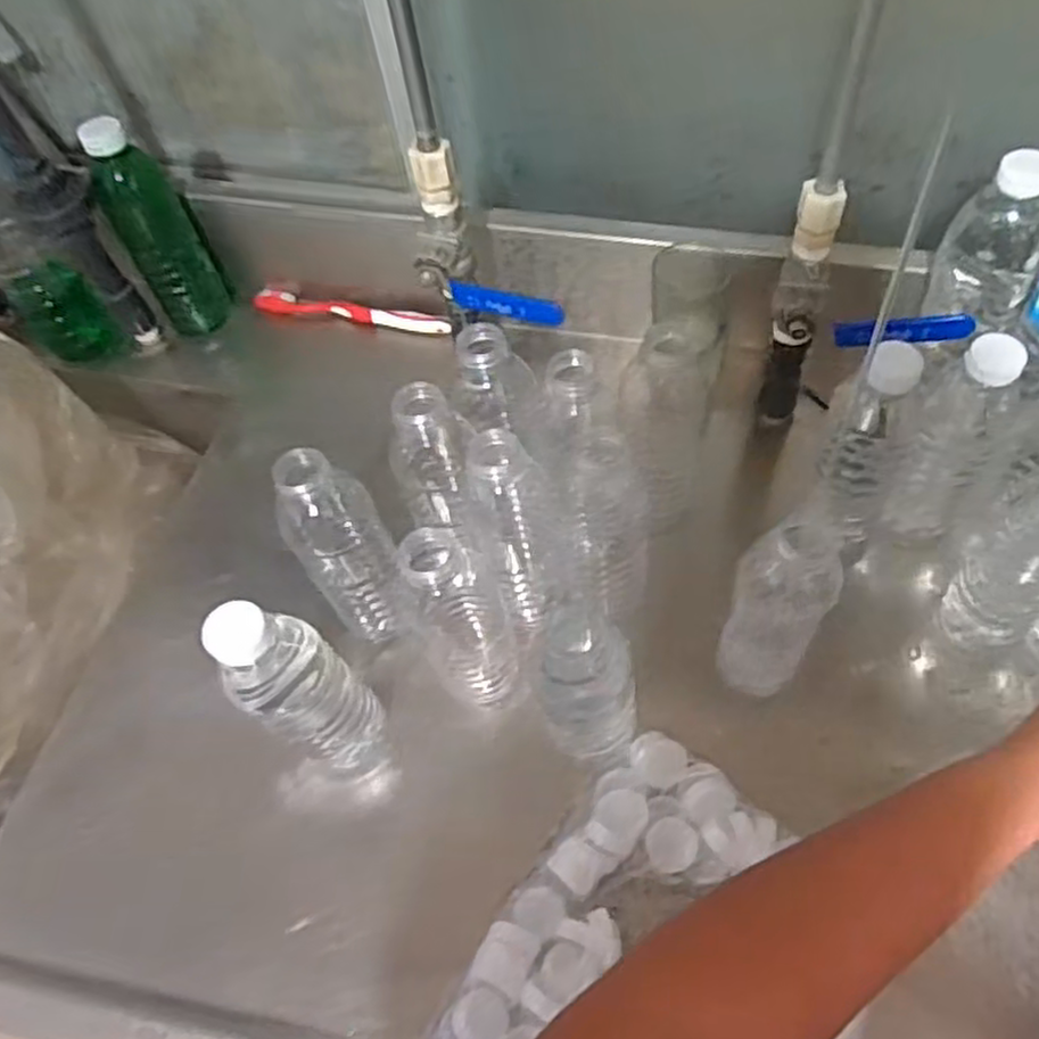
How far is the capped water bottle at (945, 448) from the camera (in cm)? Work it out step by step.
Edge pixels: (1002, 332), (913, 541)
Physical span ≈ 14.8 cm
Span in pixels = √((1002 − 913)² + (541 − 332)²) = 227 px
Focal length ≈ 830 px
Distance from the camera = focal length × physical span ÷ span in pixels = 830 × 14.8 ÷ 227 = 54.1 cm
